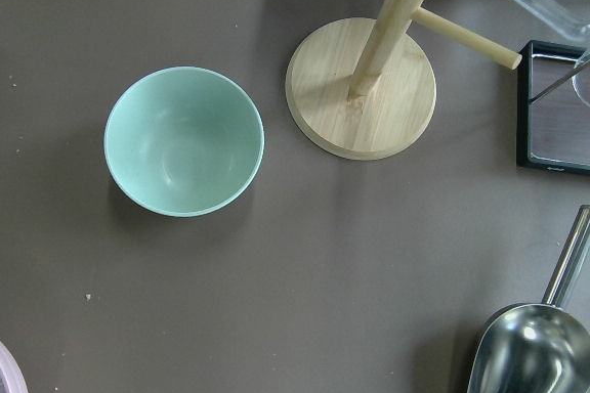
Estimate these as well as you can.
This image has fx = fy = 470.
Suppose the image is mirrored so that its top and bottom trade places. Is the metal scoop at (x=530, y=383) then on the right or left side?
right
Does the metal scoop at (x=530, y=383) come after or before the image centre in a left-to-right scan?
after
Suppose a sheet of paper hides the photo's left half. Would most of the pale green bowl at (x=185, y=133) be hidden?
yes
